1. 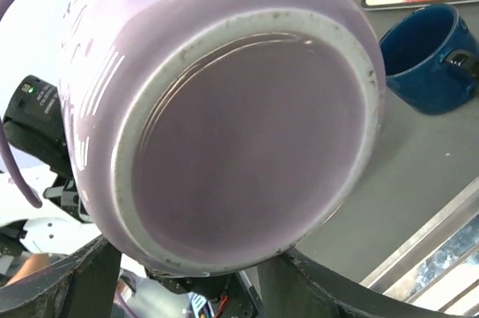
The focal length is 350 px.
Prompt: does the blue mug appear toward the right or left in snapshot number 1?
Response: right

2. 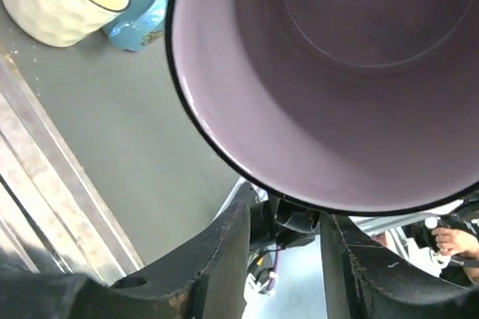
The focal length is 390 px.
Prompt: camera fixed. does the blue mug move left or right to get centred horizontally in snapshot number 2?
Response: right

